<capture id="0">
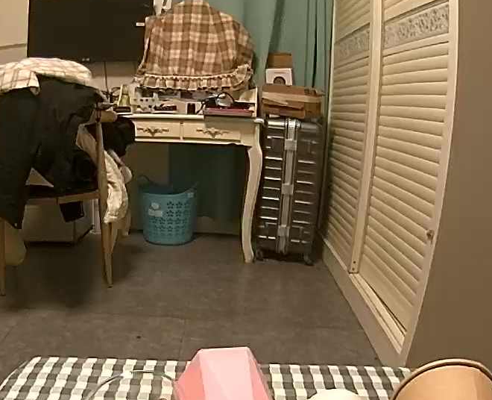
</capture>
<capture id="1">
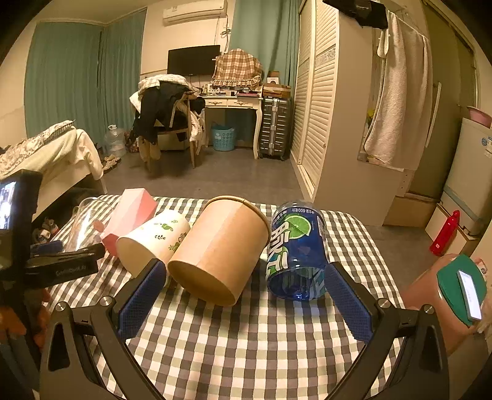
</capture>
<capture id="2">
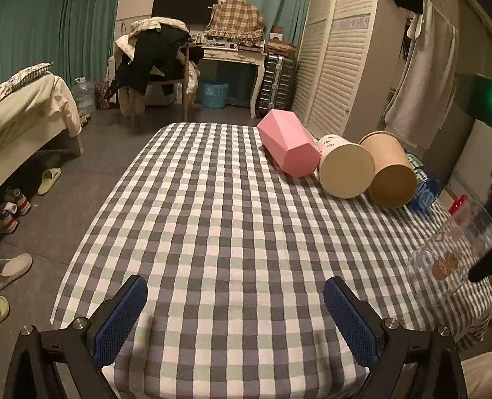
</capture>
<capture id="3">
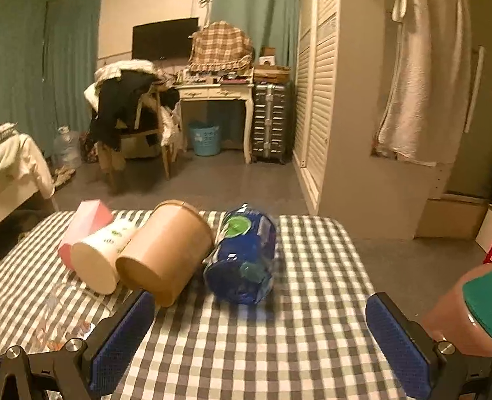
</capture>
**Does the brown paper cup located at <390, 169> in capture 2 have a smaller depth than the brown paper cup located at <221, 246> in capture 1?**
no

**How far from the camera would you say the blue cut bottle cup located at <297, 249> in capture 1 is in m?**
0.17

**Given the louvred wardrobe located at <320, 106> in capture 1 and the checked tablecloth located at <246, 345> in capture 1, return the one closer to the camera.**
checked tablecloth

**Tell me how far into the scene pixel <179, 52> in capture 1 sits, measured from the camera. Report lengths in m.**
1.78

